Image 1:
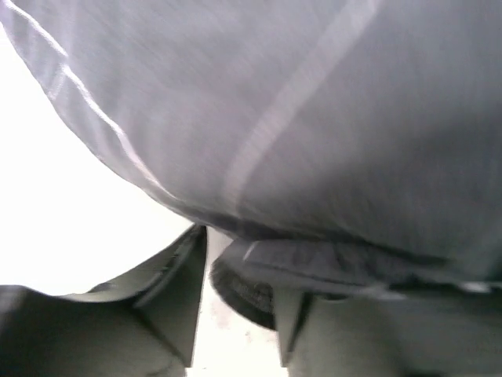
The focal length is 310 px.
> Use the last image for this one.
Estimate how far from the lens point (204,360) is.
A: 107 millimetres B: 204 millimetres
B: 204 millimetres
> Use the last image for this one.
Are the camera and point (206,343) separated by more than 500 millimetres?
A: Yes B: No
B: No
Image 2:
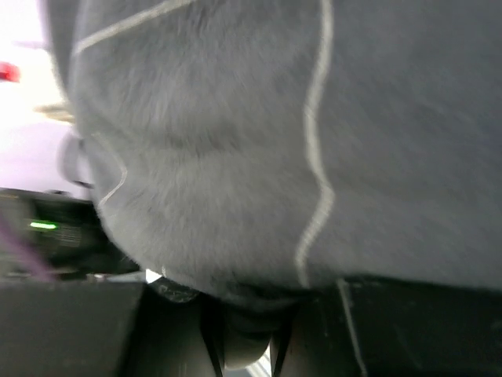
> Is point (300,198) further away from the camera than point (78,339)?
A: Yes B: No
A: Yes
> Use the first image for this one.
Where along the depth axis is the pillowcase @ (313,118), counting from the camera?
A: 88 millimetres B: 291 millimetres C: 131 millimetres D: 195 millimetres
A: 88 millimetres
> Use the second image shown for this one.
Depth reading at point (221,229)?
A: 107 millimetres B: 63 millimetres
B: 63 millimetres
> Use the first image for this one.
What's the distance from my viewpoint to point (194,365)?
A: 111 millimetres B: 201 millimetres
B: 201 millimetres
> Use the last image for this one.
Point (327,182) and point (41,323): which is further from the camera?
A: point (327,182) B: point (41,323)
A: point (327,182)
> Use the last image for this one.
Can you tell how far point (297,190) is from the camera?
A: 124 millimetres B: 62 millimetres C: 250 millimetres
B: 62 millimetres
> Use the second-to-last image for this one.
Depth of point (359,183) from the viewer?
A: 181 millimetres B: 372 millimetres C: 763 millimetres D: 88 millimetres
D: 88 millimetres
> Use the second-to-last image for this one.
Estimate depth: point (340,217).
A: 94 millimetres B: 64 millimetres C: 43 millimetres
A: 94 millimetres
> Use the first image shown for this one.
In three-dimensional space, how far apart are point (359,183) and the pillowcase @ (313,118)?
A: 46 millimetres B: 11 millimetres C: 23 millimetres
C: 23 millimetres
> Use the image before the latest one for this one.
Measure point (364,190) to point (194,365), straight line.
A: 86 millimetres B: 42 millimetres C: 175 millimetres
C: 175 millimetres
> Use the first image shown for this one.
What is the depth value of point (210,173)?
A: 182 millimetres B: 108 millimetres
B: 108 millimetres
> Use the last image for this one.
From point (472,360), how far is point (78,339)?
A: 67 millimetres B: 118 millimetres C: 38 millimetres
C: 38 millimetres
